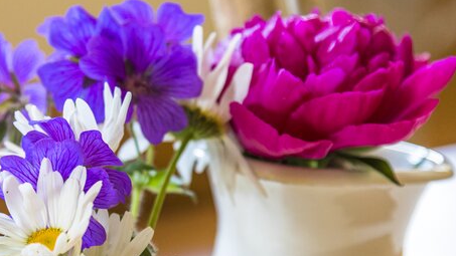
the purple geranium flower seen at (97,36) grip opening = 6 centimeters.
larger of pair the white daisy flower seen at (214,114) and the pink peony flower seen at (333,85) = The pink peony flower.
distance from the purple geranium flower seen at (97,36) to the pink peony flower seen at (333,85) = 9 centimeters.
the pink peony flower seen at (333,85) depth estimate = 53 centimeters.
the white daisy flower seen at (214,114) distance to camera = 55 centimeters.
